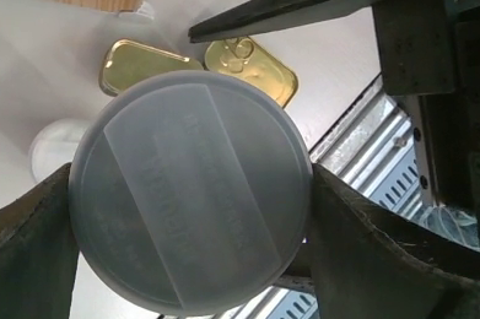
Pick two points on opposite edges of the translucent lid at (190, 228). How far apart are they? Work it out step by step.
True size ≈ 6.4 cm
Edges: (190, 73), (190, 314)
Apparent size = 314 − 73 = 241 px
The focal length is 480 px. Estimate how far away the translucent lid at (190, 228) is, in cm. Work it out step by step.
Depth = focal length × true size / apparent size = 480 × 6.4 / 241 = 12.7 cm
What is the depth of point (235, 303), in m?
0.13
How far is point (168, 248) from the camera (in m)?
0.12
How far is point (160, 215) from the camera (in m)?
0.12
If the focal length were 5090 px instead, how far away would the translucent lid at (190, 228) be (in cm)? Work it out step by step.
Depth = focal length × true size / apparent size = 5090 × 6.4 / 241 = 135.2 cm
